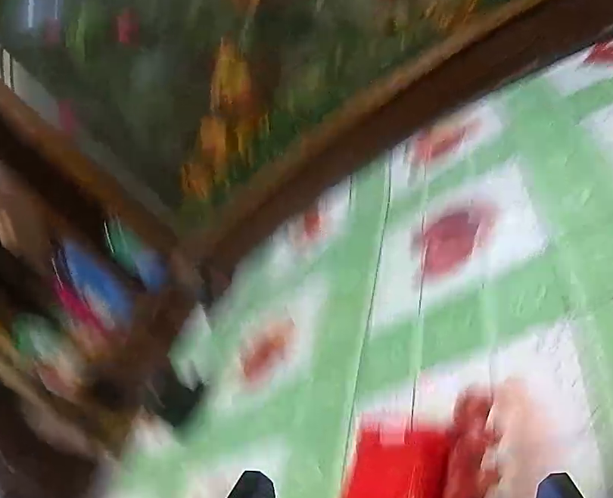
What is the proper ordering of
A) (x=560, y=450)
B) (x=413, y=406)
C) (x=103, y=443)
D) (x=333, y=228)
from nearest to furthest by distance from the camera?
(x=560, y=450) → (x=413, y=406) → (x=333, y=228) → (x=103, y=443)

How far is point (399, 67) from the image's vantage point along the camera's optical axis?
3.846ft

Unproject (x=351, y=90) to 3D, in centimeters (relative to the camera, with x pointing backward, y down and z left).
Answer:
(-124.3, -44.4, -10.6)

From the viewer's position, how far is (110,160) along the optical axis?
4.864 feet

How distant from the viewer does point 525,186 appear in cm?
30.7

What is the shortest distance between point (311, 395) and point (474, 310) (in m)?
0.132

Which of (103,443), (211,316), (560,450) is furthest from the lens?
(103,443)

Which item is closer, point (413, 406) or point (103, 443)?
point (413, 406)

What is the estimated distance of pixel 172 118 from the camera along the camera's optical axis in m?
1.365

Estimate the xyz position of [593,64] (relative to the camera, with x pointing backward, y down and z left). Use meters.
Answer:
(-0.379, -0.204, -0.268)

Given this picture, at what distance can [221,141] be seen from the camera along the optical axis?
134.5 cm

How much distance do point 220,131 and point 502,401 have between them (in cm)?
126.6

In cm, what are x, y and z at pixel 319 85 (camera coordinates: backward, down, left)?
(-125.9, -46.1, -2.0)

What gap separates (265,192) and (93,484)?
10.769 ft

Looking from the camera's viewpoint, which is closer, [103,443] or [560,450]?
[560,450]

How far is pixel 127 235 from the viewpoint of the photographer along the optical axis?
5.068 ft

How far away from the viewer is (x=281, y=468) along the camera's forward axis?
0.920ft

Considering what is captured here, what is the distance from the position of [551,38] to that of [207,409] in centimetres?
108.2

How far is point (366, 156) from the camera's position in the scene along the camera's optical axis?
1227 mm

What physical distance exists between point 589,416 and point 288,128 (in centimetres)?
125.7

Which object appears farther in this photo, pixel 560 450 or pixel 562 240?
pixel 562 240

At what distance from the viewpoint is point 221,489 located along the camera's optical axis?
12.51 inches

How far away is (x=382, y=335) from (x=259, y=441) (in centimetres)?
12.3
